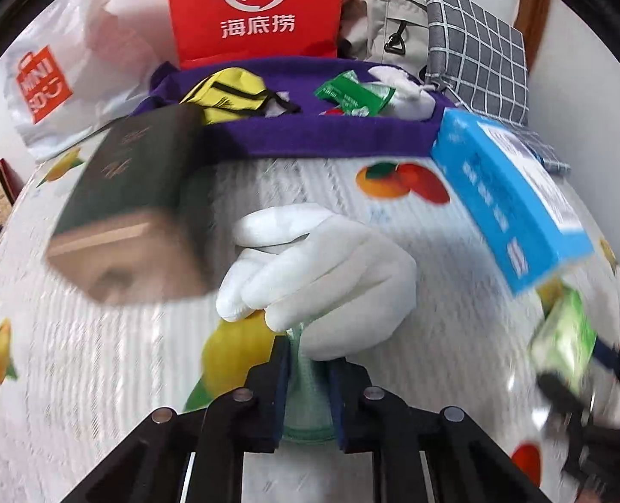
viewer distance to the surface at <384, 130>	19.8 cm
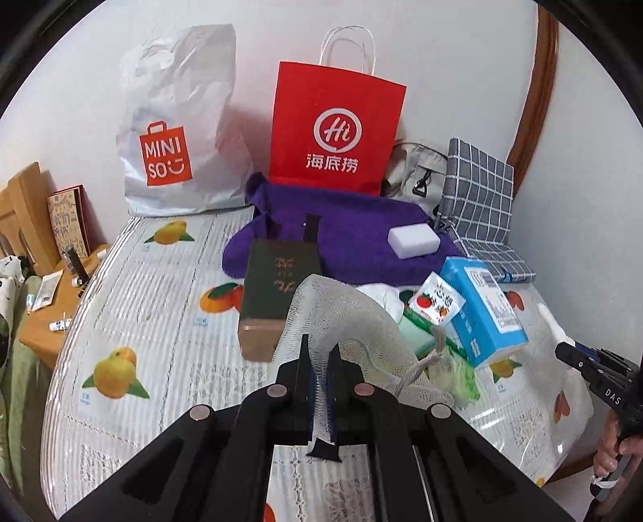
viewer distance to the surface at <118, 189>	46.2 cm
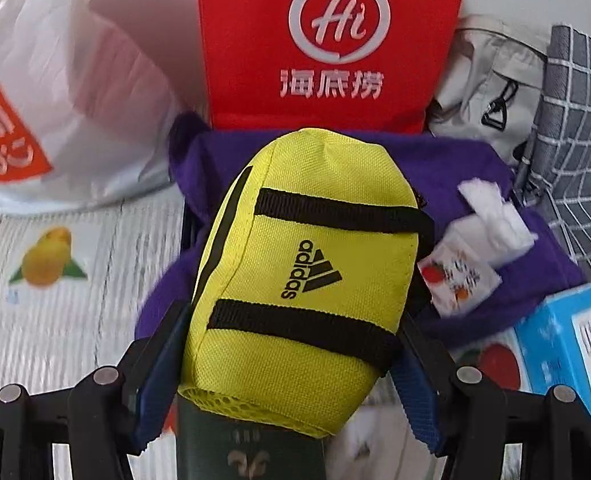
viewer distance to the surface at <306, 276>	9.9 cm
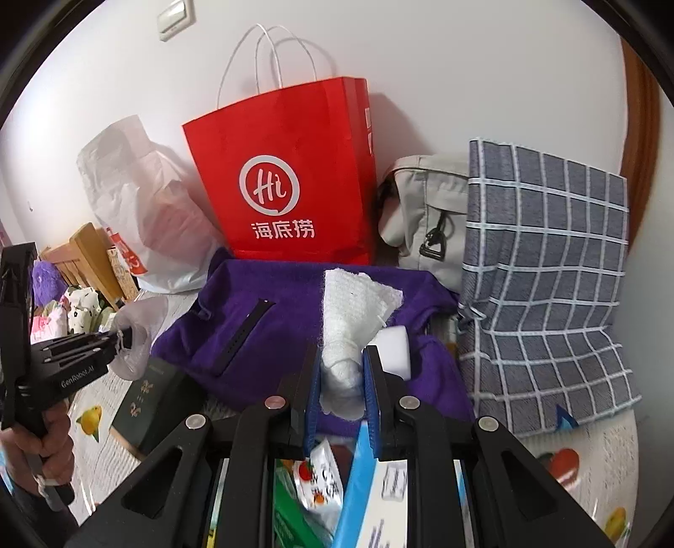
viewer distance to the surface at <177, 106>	33.1 cm
